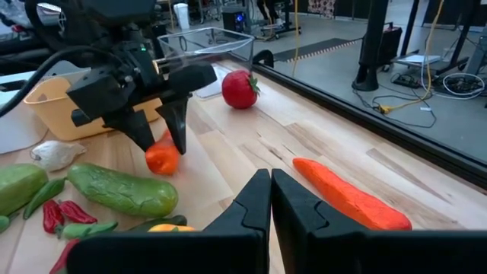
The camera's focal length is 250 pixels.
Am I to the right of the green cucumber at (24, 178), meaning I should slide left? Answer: Yep.
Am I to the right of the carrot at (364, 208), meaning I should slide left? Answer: Nope.
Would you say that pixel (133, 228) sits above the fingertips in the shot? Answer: Nope.
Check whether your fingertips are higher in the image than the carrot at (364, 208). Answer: Yep.
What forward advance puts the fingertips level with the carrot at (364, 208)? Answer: Approximately 8.3 cm.
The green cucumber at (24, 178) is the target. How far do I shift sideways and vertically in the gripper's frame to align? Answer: Left 27.3 cm; down 8.9 cm.
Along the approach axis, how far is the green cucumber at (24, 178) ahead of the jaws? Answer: Approximately 15.5 cm.
